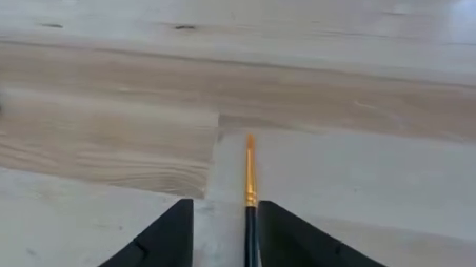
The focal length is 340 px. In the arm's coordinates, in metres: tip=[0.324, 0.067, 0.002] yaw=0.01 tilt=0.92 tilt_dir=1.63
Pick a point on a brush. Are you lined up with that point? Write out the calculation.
Brush: at (250, 226)
Going straight down, the gripper lands at: (226, 234)
Gap right in the picture ≈ 0.008 m
Gap up in the picture ≈ 0.003 m
Picture right, in the arm's axes = (cos(yaw), sin(yaw)) = (cos(0.01), sin(0.01)) = (1.000, 0.010)
Picture up, in the arm's axes = (-sin(yaw), cos(yaw)) = (-0.010, 1.000)
Move = gap right × picture right + gap up × picture up = 0.008 × (1.000, 0.010) + 0.003 × (-0.010, 1.000) = (0.008, 0.003) m
Target = tip + move = (0.324, 0.067) + (0.008, 0.003) = (0.332, 0.070) m
Length of the move = √(0.008² + 0.003²) = 0.009 m
Lined up (within 0.02 m)? 0.009 < 0.02, so yes
